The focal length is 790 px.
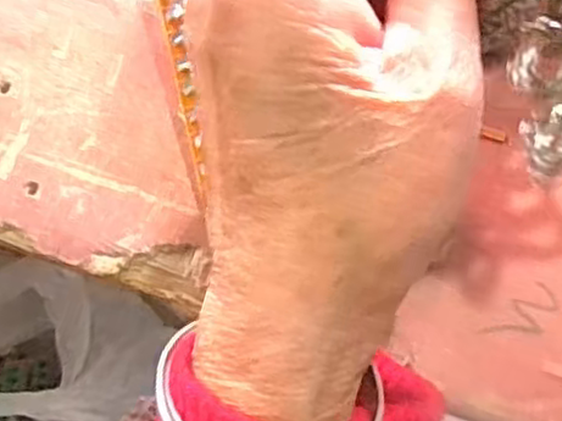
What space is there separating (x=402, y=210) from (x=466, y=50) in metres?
0.04

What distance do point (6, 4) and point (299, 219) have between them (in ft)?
0.73

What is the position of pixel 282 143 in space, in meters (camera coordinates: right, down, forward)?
(0.000, -0.014, 0.160)

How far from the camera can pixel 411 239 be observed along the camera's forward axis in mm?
166

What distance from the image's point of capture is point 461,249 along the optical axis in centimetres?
27.4

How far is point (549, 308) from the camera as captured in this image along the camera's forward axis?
26.6 cm

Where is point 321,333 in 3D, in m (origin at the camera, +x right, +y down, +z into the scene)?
(0.009, 0.026, 0.171)

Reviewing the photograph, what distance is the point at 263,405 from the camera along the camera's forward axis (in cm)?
17.9

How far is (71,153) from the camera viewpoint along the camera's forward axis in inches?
11.92

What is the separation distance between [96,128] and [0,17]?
0.07m

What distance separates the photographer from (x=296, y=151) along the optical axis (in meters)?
0.16

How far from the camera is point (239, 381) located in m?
0.18

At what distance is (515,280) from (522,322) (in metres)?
0.01

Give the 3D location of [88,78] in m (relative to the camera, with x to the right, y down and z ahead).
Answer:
(-0.075, -0.052, 0.313)

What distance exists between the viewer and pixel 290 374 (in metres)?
0.17

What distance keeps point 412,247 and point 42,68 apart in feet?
0.67

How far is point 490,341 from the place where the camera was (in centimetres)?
26.3
